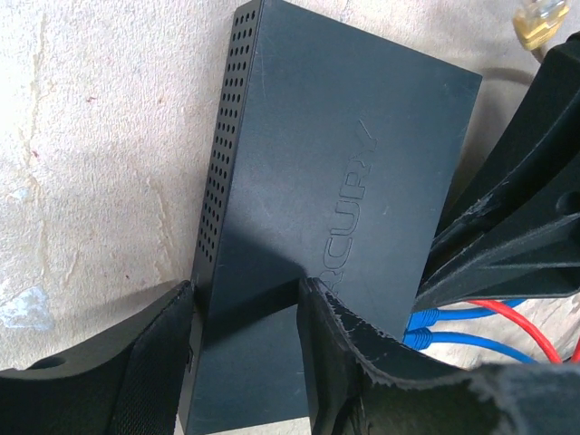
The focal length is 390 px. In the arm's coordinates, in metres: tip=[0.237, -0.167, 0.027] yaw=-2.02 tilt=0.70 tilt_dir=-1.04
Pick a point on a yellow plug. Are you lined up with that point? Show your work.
Yellow plug: pixel (534, 27)
Going straight down, the gripper lands at: (251, 284)
Error right in the picture ≈ 0.134 m
Error up in the picture ≈ 0.101 m
Picture right, in the arm's axes = (cos(yaw), sin(yaw)) = (cos(-2.02), sin(-2.02)) = (-0.434, -0.901)
Picture up, in the arm's axes = (-sin(yaw), cos(yaw)) = (0.901, -0.434)
Move = error right * picture right + error up * picture up = 0.134 * (-0.434, -0.901) + 0.101 * (0.901, -0.434) = (0.033, -0.165) m
New position = tip + move = (0.237, -0.167) + (0.033, -0.165) = (0.270, -0.332) m
Length of the move = sqrt(0.033^2 + (-0.165)^2) = 0.168 m
Lined up (within 0.02 m)? 0.168 >= 0.02, so no
